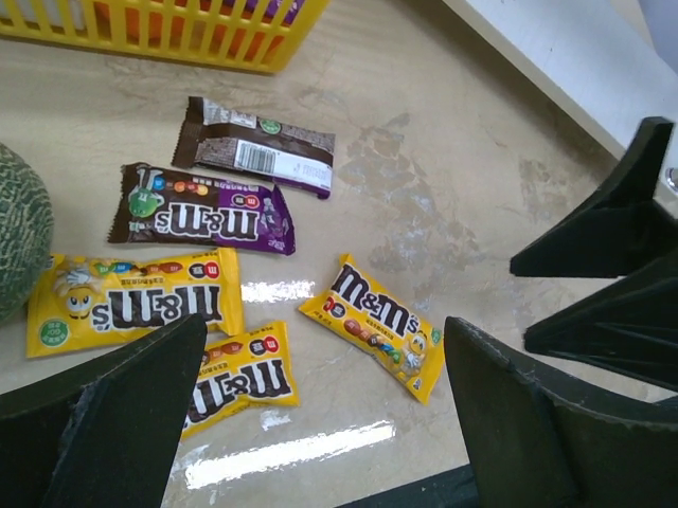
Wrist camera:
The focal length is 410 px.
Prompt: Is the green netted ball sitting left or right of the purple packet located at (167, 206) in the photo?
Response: left

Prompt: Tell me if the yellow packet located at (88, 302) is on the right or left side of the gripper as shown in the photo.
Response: left

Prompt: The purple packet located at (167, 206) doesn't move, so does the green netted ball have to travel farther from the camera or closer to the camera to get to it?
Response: farther

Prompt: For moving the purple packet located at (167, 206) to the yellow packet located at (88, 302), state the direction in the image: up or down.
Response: down

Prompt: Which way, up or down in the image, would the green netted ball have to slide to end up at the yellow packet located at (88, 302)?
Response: down

